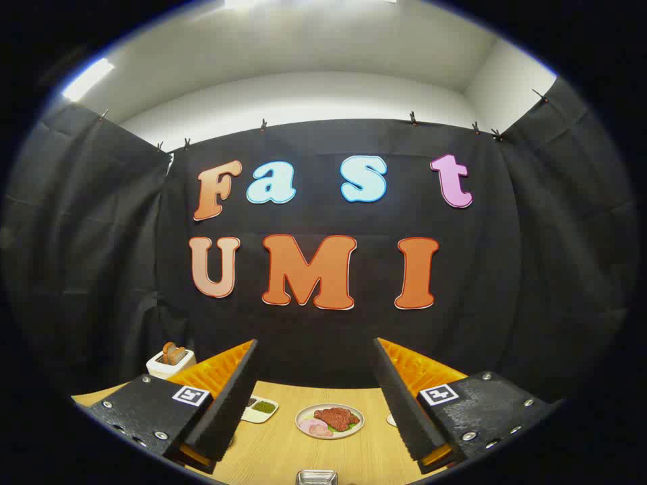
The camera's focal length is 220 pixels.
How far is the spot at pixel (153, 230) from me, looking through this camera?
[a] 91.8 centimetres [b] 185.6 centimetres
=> [a]
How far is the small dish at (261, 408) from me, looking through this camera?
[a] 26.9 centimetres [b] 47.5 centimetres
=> [b]
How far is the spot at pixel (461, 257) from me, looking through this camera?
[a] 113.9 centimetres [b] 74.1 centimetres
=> [b]
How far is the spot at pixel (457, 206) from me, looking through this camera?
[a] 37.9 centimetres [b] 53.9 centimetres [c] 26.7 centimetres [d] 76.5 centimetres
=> [d]
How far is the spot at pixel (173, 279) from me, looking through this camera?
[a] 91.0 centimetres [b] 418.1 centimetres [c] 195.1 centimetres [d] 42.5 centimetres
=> [a]
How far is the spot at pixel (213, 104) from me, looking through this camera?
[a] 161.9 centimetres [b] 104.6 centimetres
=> [b]
